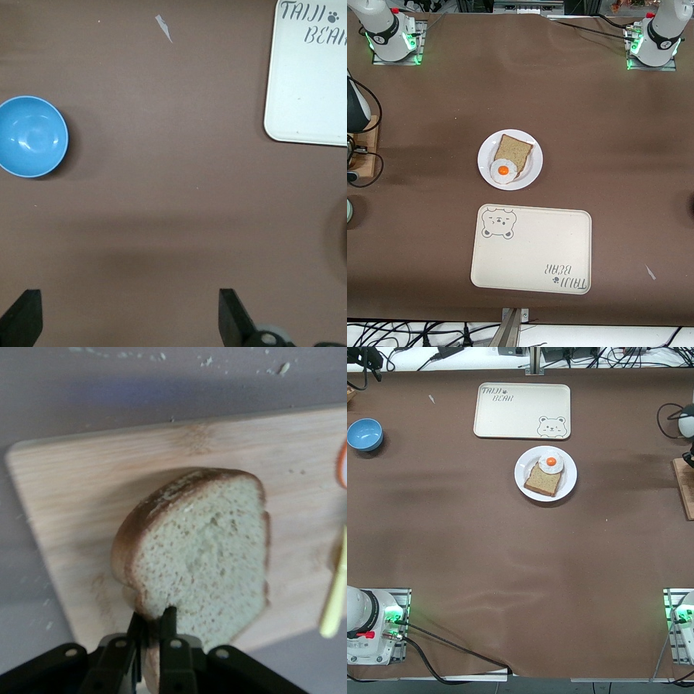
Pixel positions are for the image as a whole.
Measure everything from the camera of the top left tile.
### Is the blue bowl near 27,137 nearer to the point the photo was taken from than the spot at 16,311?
no

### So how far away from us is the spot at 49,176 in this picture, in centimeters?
54 centimeters

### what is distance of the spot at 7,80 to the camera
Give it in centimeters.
52 centimeters

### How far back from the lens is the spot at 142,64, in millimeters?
539 millimeters

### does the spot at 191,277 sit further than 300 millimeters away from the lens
yes

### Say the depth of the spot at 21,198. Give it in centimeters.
53 centimeters

